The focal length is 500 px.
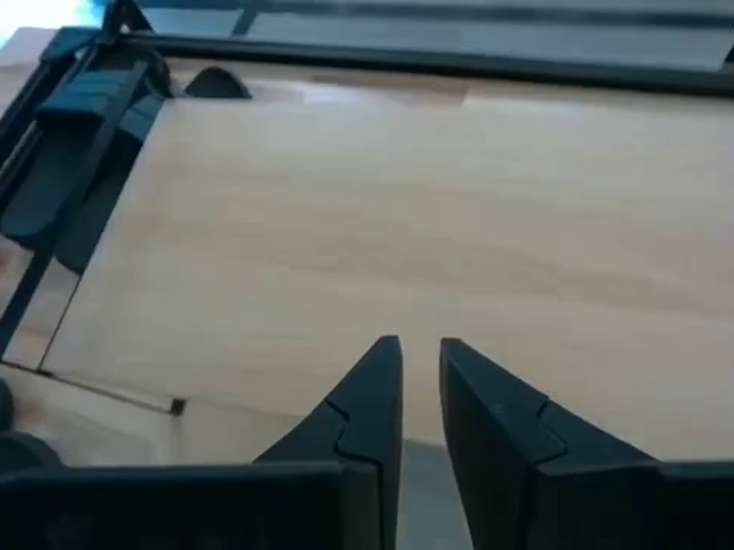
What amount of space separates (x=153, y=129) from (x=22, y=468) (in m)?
0.282

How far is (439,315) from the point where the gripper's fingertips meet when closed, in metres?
0.177

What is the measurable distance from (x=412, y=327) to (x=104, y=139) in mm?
395

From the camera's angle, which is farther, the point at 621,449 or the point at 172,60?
the point at 172,60

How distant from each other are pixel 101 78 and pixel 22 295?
0.793ft

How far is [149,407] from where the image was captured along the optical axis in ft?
1.382

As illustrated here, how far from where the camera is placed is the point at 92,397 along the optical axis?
0.437 metres

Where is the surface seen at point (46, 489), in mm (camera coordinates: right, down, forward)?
(-22, 15, 35)

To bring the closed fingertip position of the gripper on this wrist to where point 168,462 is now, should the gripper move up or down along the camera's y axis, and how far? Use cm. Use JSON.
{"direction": "down", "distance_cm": 13.0}

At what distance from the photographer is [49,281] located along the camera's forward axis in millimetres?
506

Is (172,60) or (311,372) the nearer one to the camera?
(311,372)

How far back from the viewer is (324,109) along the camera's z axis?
0.350 metres

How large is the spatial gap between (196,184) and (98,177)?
0.254m

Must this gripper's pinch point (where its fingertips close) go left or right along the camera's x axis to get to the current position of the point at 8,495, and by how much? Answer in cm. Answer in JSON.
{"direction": "left", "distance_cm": 3.9}

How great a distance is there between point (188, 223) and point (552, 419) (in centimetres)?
29.4

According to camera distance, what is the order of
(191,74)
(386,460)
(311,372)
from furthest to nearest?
(191,74) → (311,372) → (386,460)

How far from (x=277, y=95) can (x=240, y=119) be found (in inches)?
8.60

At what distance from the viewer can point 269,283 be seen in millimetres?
301

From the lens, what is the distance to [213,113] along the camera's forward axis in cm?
35.2

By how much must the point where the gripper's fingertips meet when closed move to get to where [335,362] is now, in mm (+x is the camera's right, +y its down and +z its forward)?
(-32, 30, 170)

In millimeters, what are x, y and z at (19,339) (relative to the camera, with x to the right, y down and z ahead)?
(-331, 62, 483)

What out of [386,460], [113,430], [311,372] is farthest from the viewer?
[113,430]

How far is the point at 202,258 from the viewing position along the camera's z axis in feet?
1.024

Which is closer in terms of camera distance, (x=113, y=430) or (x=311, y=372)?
(x=311, y=372)

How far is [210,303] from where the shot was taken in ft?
0.988

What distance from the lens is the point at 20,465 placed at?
0.395m

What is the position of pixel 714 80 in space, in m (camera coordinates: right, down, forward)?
(0.305, -0.171, 0.420)
